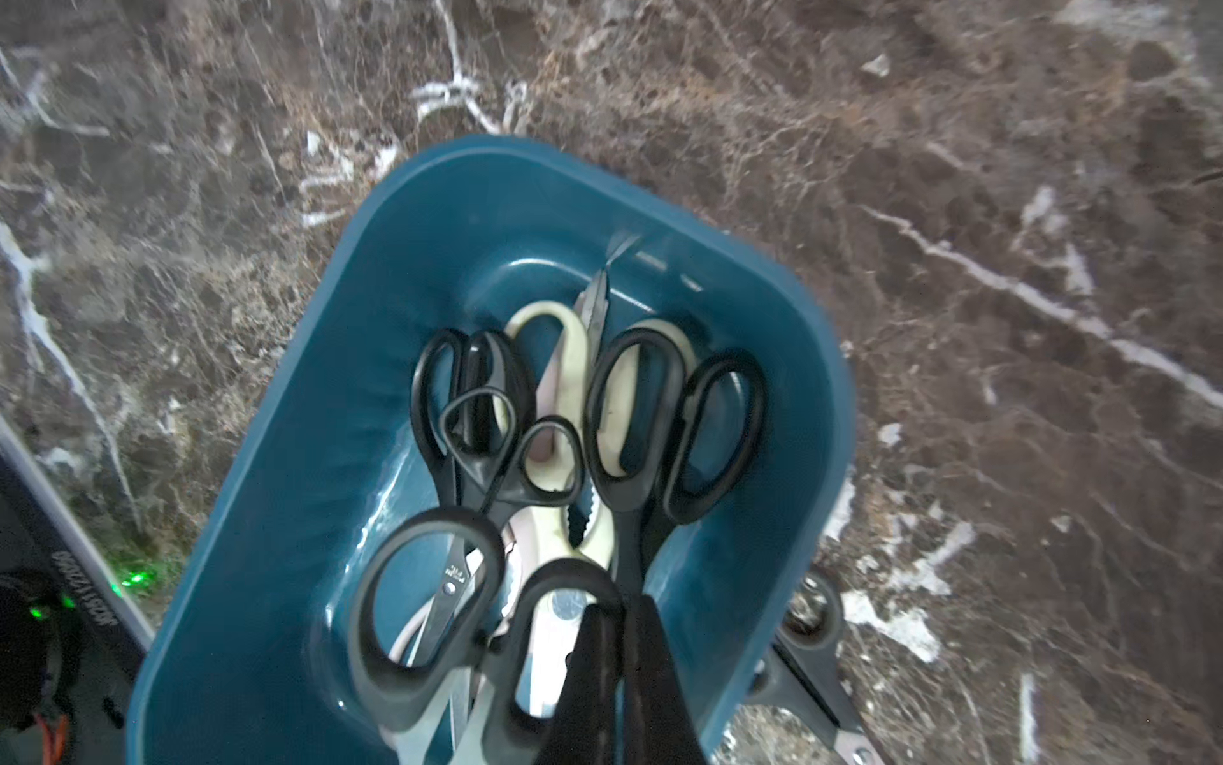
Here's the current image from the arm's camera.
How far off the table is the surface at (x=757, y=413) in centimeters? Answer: Its height is 1.5cm.
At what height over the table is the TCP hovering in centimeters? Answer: The drop is 9.3cm.
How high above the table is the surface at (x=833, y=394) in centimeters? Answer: It's 6.6cm up.
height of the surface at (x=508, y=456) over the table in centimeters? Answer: It's 4.0cm up.
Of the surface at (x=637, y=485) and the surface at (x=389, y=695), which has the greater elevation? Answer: The surface at (x=389, y=695) is higher.
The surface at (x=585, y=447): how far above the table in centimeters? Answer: It's 3.2cm up.
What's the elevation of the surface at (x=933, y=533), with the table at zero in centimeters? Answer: It's 0.0cm up.
